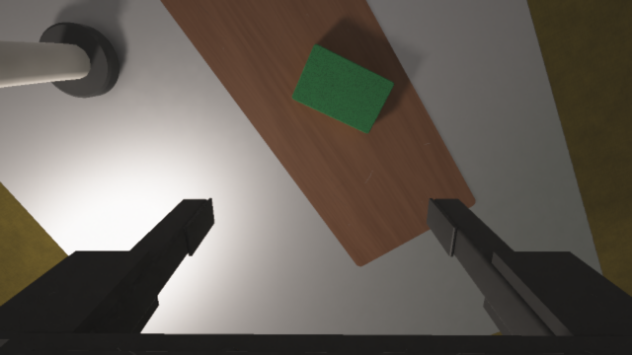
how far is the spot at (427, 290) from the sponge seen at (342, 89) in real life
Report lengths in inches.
14.5
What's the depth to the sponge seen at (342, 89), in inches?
16.3
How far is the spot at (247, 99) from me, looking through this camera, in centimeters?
44.2
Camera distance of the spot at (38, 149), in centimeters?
46.8
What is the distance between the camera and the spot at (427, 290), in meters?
0.552
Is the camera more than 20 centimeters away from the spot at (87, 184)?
Yes
